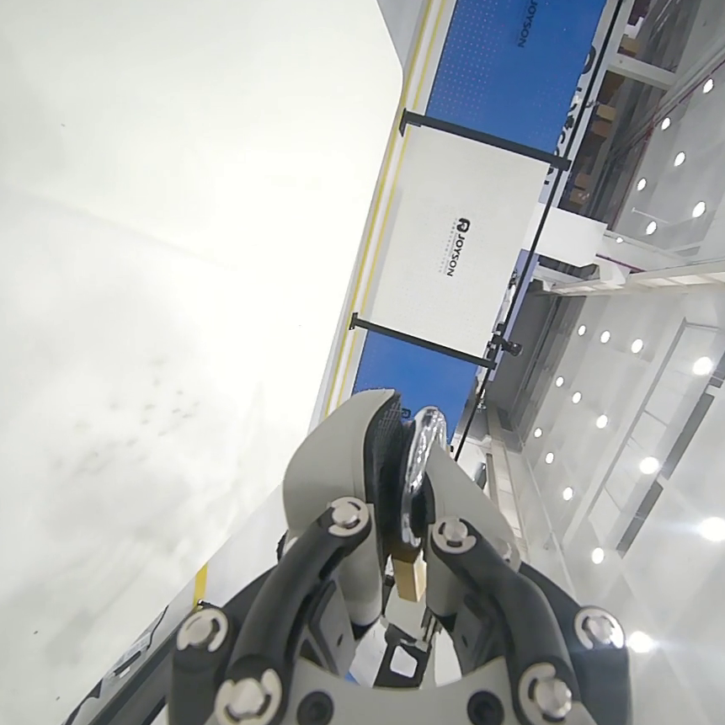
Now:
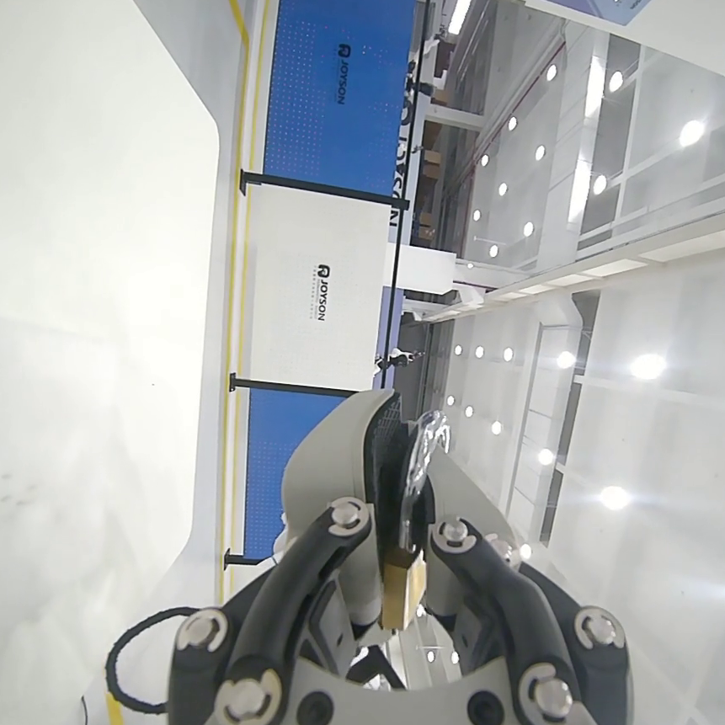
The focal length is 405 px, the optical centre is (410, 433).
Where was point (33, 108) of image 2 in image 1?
[252, 54]
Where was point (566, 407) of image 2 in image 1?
[688, 418]
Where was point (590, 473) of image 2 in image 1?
[695, 496]
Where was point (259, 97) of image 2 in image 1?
[437, 33]
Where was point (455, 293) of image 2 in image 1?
[594, 268]
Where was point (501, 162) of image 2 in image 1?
[684, 128]
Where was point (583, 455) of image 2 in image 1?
[693, 474]
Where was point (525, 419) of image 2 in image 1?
[636, 420]
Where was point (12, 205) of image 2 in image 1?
[222, 151]
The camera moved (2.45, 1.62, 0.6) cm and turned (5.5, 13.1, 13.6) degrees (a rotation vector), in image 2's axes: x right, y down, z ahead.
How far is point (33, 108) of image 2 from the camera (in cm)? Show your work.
In image 1: (252, 54)
Lens distortion: too large to triangulate
Depth by eye ≈ 21.0 cm
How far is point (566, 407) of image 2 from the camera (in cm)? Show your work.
In image 1: (688, 418)
Lens distortion: small
Without the rotation = (688, 418) rotated by (-5.5, -13.1, -13.6) degrees = (563, 409)
Disparity in x = 563 − 566 = -3 px, too small to triangulate
Depth by eye ≈ 886.1 cm
